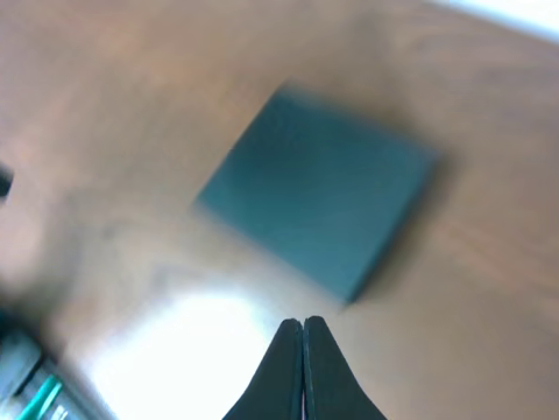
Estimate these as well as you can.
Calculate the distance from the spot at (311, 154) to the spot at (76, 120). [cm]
About 44 cm
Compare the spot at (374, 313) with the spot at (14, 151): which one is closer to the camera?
The spot at (374, 313)
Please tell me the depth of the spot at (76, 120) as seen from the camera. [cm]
About 64 cm
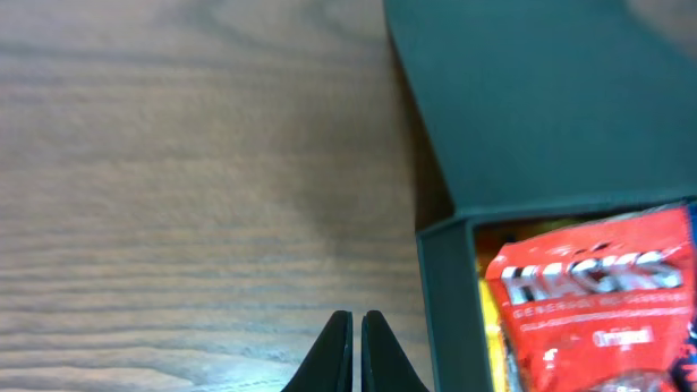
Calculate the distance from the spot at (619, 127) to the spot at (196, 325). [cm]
About 28 cm
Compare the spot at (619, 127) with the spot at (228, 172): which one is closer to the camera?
The spot at (619, 127)
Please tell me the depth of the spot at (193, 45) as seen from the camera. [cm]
About 27 cm
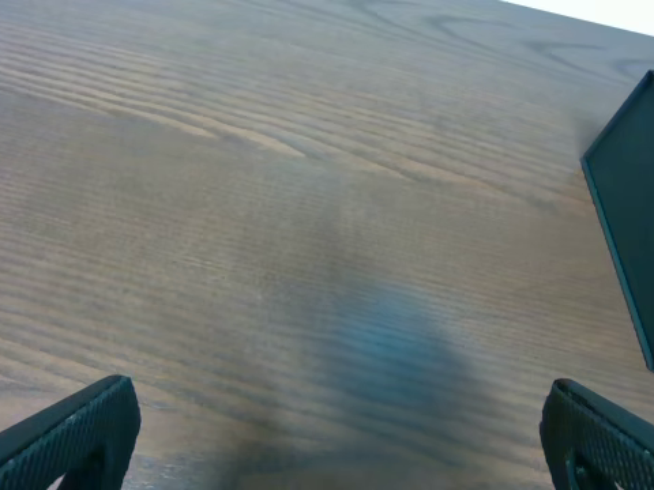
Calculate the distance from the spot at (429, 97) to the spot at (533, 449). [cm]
About 28 cm
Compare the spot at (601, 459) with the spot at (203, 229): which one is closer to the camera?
The spot at (601, 459)
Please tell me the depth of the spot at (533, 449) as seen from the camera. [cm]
About 21 cm
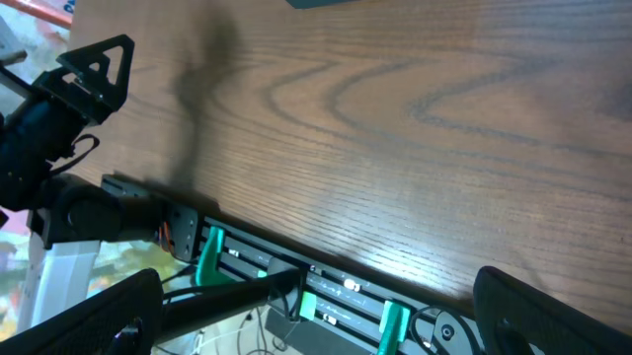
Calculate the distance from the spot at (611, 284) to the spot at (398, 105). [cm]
About 21 cm
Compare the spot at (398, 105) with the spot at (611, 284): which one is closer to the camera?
The spot at (611, 284)
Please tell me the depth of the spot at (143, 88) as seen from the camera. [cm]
About 57 cm
